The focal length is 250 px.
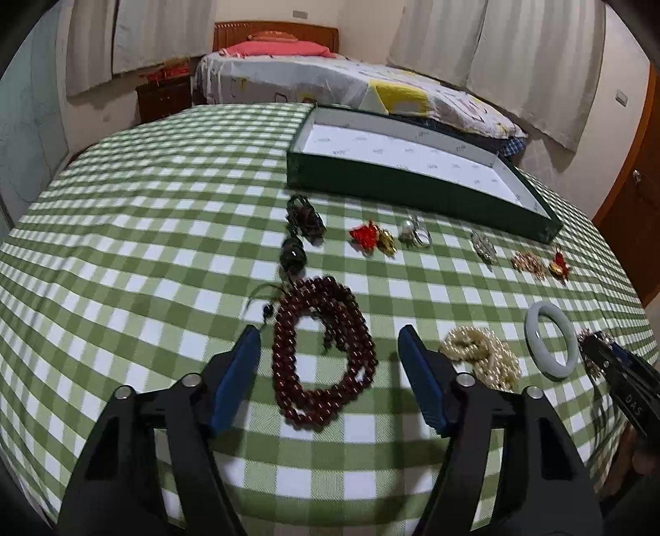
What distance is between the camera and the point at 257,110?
0.383 m

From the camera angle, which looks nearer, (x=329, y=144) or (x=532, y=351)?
(x=532, y=351)

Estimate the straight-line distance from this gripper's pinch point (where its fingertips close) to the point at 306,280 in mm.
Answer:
33

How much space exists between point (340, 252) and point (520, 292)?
15.9 cm

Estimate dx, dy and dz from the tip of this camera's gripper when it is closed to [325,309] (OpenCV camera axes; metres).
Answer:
(-0.002, -0.011, 0.007)

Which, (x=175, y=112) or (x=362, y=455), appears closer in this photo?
(x=362, y=455)

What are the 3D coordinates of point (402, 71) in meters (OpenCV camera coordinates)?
(0.557, -1.499, 1.484)

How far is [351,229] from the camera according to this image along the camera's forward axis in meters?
0.192

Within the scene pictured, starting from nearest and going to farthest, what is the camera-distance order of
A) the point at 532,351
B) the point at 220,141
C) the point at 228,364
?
the point at 228,364, the point at 532,351, the point at 220,141

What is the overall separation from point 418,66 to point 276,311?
2.233 meters

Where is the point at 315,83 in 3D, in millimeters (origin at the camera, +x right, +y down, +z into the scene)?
(-42, -529, 596)

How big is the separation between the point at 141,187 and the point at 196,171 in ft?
0.212

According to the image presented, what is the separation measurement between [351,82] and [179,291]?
0.616 metres

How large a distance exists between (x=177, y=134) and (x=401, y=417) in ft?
1.432

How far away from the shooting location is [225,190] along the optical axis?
0.681 feet

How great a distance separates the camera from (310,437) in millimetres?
95

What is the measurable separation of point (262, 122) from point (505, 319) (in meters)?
0.401

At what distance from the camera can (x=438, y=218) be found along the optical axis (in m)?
0.222

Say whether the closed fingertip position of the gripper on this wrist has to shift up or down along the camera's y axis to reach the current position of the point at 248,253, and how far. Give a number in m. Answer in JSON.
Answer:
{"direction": "up", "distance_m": 0.043}

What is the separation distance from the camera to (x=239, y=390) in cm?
8.2

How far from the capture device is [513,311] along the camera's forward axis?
6.24 inches

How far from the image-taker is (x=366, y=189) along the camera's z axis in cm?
21.4

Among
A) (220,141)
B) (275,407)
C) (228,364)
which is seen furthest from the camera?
(220,141)

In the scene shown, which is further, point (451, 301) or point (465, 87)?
point (465, 87)

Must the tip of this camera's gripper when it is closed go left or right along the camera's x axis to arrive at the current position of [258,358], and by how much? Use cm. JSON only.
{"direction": "left", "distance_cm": 3.3}

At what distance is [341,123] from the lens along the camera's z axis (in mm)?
351

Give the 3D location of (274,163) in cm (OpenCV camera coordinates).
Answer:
(-5.9, -10.9, 25.1)
